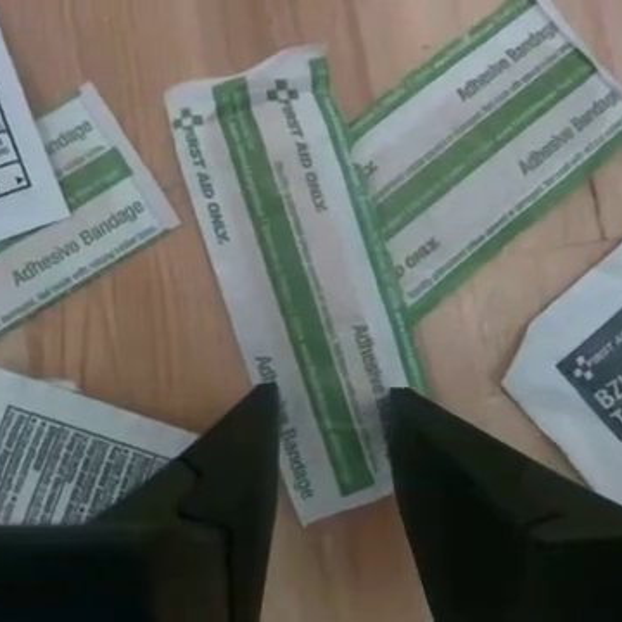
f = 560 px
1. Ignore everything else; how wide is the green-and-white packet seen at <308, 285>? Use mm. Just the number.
34
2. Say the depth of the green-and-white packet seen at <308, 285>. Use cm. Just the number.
11.2
